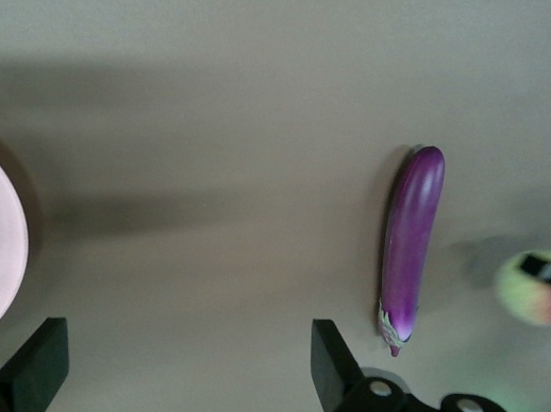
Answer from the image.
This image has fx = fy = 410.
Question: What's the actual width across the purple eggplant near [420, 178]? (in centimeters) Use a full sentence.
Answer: A gripper closing on the purple eggplant near [420, 178] needs an opening of about 4.1 centimeters.

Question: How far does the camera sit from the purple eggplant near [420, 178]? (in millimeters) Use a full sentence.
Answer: The purple eggplant near [420, 178] appears at a camera distance of 371 millimeters.

